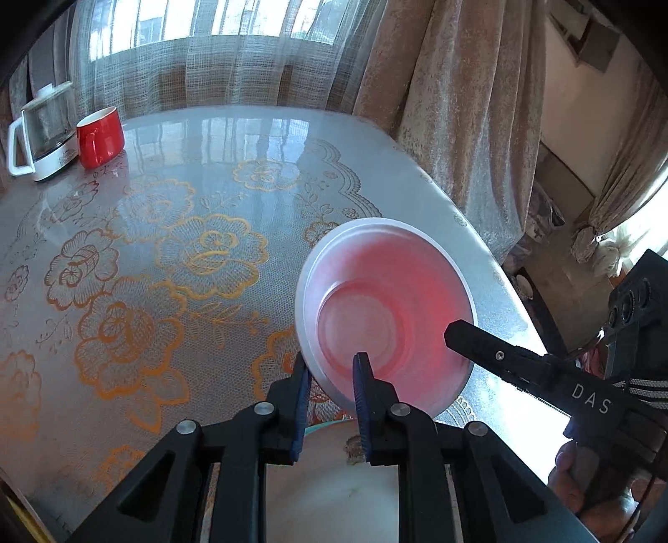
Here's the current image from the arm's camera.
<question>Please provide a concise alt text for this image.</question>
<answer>A black gripper reaches towards a pink bowl on a floral-patterned table near a curtained window.</answer>
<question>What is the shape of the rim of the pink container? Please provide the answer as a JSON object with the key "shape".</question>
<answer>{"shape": "round"}</answer>
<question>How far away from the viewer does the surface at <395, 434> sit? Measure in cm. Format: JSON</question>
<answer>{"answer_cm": 7.1}</answer>
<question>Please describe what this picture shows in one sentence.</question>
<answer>A black gripper is positioned beside a pink bowl with a white rim on a table with a floral pattern, with a red mug, a glass kettle and curtained windows in the background.</answer>
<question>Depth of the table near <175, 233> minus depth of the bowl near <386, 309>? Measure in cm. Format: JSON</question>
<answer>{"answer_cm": 3.9}</answer>
